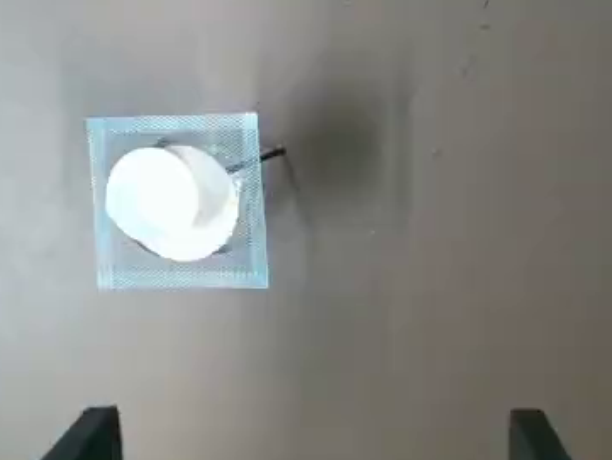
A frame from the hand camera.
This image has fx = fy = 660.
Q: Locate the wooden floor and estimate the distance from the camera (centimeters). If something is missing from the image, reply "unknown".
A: unknown
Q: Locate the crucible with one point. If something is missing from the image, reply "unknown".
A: (173, 202)
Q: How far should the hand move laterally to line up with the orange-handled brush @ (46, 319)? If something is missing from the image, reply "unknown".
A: unknown
